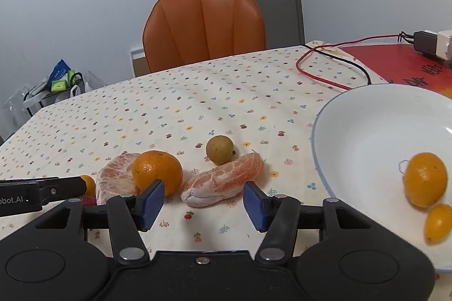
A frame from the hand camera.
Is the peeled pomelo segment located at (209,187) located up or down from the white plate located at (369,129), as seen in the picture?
down
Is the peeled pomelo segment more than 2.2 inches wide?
no
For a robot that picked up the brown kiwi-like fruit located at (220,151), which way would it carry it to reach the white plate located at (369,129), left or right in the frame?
right
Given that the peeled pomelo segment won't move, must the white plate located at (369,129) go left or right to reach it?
left
